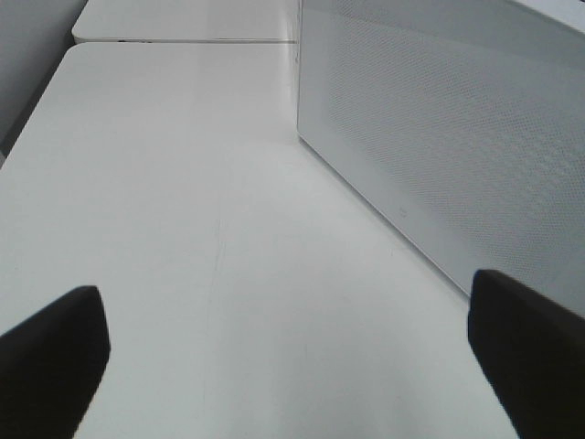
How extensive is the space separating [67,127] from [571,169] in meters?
0.53

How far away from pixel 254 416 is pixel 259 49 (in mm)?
517

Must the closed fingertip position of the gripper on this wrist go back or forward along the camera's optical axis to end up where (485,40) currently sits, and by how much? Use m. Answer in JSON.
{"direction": "forward", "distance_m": 0.158}

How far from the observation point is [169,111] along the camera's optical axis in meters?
0.58

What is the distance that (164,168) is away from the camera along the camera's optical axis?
1.665ft

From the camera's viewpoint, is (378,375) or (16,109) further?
(16,109)

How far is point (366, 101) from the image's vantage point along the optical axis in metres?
0.40

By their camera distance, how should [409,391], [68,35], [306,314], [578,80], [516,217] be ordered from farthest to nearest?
[68,35] > [306,314] > [409,391] > [516,217] > [578,80]

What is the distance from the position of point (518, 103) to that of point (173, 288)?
0.31 m

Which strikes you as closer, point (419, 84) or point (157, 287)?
point (419, 84)

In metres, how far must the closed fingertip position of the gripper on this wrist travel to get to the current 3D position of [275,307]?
0.28

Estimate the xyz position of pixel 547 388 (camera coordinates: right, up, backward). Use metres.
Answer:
(0.051, -0.038, -0.091)

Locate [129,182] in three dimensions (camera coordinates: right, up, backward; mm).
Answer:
(-176, 19, -493)

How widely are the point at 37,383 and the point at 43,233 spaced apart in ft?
1.32

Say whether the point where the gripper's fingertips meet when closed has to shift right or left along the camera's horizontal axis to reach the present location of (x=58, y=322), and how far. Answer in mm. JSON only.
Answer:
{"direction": "left", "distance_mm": 50}

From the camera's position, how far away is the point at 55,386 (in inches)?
3.81

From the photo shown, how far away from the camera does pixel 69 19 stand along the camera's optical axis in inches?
28.72

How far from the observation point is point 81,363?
0.11 m

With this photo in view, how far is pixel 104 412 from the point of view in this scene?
33.4 cm

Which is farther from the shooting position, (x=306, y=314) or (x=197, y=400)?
(x=306, y=314)

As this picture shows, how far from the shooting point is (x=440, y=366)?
35.8 centimetres

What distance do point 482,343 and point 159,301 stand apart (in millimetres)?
328

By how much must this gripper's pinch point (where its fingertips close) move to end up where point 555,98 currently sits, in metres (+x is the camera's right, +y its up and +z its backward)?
(0.148, 0.088, -0.134)

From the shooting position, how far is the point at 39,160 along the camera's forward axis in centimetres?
51.6

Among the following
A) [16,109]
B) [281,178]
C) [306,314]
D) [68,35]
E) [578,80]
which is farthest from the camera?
[68,35]

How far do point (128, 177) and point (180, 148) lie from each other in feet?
0.23

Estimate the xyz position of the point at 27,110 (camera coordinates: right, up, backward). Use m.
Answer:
(-0.362, 0.123, -0.626)
